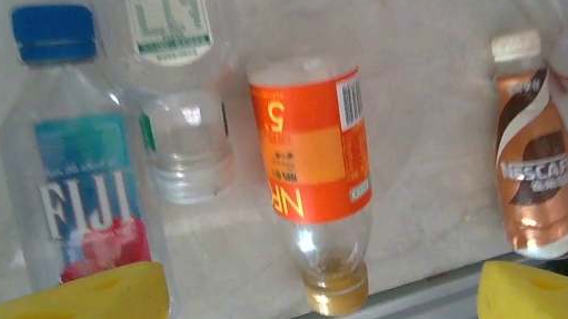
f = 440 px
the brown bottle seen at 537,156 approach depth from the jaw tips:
0.19 metres
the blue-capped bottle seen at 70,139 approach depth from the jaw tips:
0.09 metres
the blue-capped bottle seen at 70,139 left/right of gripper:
left
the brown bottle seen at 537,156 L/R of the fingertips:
right
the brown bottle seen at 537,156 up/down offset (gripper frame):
0.08 metres down
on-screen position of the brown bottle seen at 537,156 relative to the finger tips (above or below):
above
